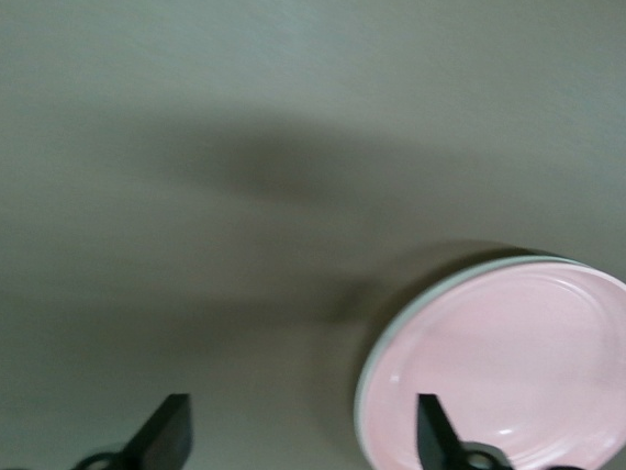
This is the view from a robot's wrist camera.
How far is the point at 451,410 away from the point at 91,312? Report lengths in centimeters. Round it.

24 cm.

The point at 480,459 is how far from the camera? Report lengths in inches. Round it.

4 in.

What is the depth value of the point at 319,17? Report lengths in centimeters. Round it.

21 cm.

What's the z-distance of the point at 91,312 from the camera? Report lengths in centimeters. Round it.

25 cm.

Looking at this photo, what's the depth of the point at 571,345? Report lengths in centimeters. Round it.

28 cm.

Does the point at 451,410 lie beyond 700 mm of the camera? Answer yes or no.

No.

